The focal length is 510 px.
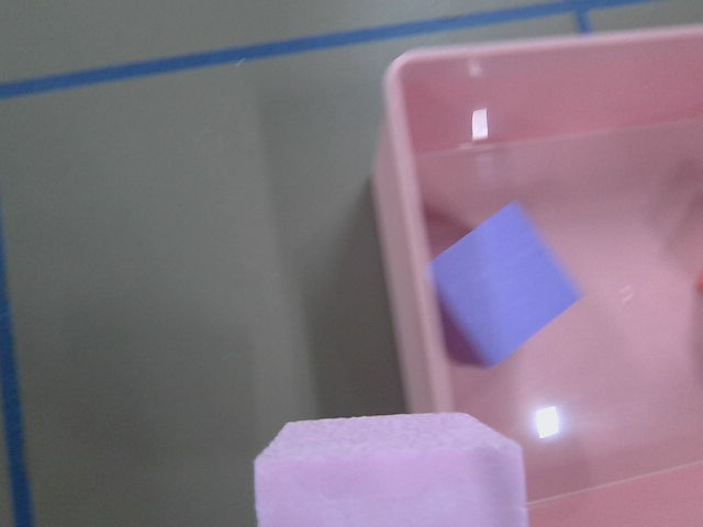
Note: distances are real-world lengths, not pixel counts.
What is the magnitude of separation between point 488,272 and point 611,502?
17.3 cm

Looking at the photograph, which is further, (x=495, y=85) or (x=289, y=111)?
(x=289, y=111)

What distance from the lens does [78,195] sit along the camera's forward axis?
309 mm

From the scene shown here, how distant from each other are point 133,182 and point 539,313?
0.249 m

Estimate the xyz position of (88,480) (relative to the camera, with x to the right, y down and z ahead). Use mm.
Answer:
(-148, 121, 285)

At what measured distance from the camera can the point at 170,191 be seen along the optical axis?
31.5cm

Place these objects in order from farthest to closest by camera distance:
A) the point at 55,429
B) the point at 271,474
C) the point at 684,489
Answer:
the point at 684,489, the point at 55,429, the point at 271,474

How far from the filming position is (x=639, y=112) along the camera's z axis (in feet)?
1.089

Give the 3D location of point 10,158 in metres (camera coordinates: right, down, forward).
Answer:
(-0.207, -0.065, 0.308)

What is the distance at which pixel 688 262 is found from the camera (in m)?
0.340

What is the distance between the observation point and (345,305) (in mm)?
315

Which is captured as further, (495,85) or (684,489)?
(684,489)

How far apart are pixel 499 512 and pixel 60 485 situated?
0.266 m

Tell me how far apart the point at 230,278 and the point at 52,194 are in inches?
4.66

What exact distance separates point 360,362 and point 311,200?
0.349 feet

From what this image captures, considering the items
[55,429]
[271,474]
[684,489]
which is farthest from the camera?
[684,489]

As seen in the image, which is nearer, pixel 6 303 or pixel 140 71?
pixel 6 303

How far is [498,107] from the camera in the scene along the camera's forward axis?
288mm

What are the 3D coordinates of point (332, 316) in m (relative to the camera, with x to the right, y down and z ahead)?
(-0.012, 0.031, 0.314)

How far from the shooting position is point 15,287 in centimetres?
29.7

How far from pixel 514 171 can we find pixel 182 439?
10.46 inches

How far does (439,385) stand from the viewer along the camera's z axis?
8.60 inches

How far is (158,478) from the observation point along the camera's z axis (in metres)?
0.289
